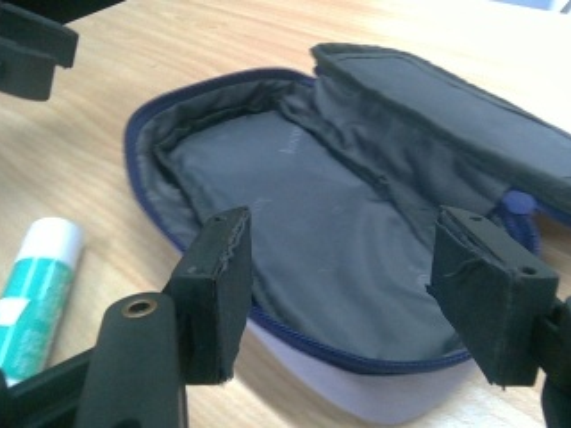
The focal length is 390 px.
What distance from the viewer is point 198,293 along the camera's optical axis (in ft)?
0.230

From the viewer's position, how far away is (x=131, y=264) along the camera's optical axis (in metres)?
0.212

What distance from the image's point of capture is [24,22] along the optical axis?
238mm

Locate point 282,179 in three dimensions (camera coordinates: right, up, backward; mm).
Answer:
(-1, 21, -233)

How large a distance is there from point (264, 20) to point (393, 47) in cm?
14.7

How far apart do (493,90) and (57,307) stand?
0.315 meters

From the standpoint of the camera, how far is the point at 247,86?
265mm

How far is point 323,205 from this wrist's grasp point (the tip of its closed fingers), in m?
0.104

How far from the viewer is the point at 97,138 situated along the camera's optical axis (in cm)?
29.5

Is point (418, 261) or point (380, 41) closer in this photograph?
point (418, 261)

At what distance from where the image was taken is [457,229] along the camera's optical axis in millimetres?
87

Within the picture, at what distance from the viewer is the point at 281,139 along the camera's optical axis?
25.6cm

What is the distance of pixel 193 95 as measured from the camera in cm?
24.9

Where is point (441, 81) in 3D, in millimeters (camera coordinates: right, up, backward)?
(112, 95, -270)

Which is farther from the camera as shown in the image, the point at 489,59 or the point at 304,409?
the point at 489,59

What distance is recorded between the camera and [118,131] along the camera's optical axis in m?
0.300

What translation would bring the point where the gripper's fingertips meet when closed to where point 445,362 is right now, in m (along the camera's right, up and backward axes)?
(0.032, -0.038, -0.002)

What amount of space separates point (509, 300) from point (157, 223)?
0.148 metres

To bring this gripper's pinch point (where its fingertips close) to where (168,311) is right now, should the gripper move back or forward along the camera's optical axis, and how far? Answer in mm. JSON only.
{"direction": "back", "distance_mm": 45}

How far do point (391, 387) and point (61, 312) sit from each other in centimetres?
15.4

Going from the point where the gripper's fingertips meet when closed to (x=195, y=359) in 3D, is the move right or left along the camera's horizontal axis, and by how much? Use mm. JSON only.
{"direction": "left", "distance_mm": 33}

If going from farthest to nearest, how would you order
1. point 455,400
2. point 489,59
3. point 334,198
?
point 489,59
point 334,198
point 455,400

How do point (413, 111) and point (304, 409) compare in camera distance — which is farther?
point (413, 111)

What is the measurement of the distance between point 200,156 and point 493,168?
0.168 meters

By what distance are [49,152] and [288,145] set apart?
17.7 centimetres

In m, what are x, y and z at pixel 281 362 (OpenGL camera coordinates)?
(-0.002, -0.064, -0.167)

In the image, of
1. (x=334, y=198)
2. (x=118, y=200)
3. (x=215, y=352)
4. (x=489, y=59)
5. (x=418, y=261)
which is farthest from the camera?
(x=489, y=59)
